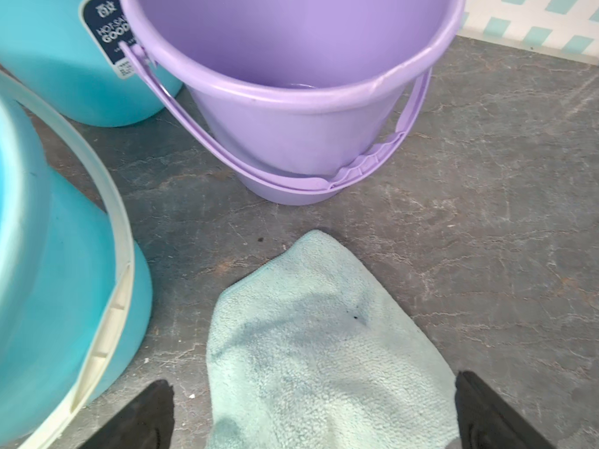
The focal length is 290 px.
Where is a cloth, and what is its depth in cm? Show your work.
Location: (323, 374)
Opposite edges: (207, 369), (450, 369)
Size in pixels = 450 − 207 = 243 px
Actual size ≈ 22.3 cm
Depth = focal length × actual size ÷ size in pixels = 290 × 22.3 ÷ 243 = 26.6 cm
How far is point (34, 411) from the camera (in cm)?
16.9
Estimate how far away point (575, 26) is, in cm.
42.8
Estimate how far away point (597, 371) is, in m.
0.295
